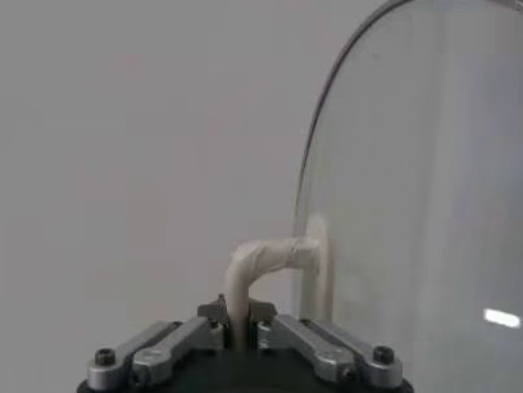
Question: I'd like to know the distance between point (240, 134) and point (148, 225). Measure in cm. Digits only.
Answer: 16.1

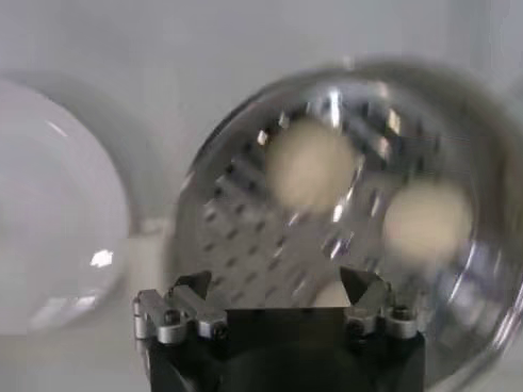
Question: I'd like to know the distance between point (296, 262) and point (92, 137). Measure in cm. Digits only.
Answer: 26.6

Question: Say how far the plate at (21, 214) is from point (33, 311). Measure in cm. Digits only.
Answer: 13.0

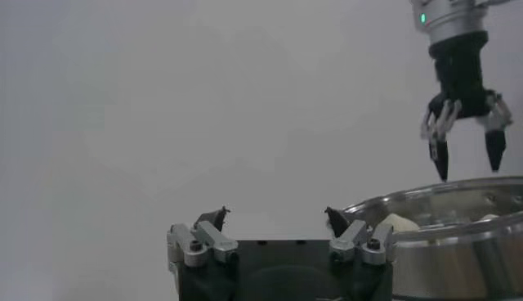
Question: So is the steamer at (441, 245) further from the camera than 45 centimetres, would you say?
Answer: No.

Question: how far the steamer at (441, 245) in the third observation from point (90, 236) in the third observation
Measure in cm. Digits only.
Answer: 70.1

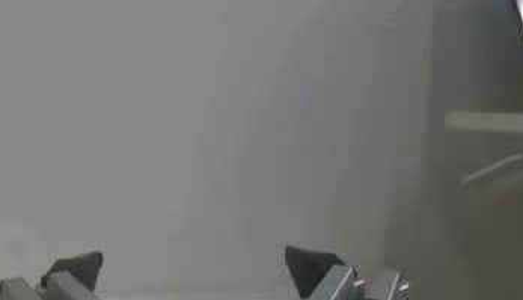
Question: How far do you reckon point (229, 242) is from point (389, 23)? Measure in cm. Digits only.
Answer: 35.6

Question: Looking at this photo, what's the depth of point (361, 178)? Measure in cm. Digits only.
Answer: 69.0

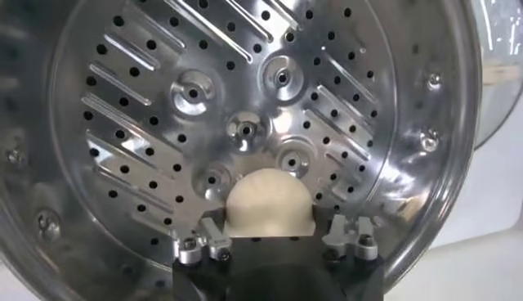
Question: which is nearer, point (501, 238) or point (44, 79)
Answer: point (44, 79)

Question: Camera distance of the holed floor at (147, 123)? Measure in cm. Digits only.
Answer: 20.6

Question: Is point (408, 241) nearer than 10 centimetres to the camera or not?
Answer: No.

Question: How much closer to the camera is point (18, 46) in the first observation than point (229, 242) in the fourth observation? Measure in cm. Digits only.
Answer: 11.7

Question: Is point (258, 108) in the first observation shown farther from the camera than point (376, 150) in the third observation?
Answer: No.

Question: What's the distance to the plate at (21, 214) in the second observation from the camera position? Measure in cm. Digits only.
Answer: 43.5

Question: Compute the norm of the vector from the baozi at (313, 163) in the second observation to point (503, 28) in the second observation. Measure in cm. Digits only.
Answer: 35.4

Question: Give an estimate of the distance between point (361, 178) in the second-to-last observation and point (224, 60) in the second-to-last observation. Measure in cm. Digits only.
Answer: 24.3

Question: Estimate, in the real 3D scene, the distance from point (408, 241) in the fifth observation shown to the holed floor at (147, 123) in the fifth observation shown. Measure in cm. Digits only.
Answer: 24.1

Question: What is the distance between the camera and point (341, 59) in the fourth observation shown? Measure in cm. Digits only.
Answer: 66.4

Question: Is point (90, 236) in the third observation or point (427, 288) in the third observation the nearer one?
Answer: point (427, 288) in the third observation

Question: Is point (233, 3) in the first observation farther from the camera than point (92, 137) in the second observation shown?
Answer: Yes.

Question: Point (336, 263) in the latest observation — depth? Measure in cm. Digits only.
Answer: 14.2

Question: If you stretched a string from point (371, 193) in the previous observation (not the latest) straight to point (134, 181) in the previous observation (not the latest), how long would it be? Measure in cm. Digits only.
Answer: 32.1

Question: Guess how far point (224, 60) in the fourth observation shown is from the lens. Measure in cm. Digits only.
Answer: 60.1

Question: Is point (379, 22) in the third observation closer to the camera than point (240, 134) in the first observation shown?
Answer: No.

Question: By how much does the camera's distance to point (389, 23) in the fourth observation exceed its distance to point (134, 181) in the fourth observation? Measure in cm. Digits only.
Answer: 12.4

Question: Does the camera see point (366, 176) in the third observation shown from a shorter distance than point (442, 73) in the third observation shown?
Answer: No.

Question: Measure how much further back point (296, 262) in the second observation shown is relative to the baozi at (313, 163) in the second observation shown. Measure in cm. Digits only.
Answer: 5.3

